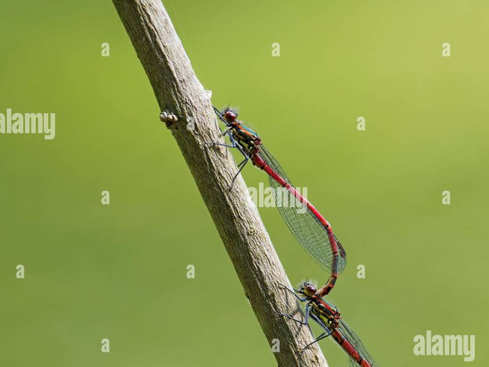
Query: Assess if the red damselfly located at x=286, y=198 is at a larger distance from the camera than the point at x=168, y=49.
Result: Yes
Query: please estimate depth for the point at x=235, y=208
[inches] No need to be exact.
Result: It's roughly 5 inches from the lens.
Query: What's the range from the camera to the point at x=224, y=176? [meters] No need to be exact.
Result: I'd estimate 0.13 meters.
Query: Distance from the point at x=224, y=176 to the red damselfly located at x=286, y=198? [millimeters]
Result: 38 millimeters
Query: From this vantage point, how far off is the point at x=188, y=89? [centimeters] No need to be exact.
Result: I'd estimate 12 centimeters.
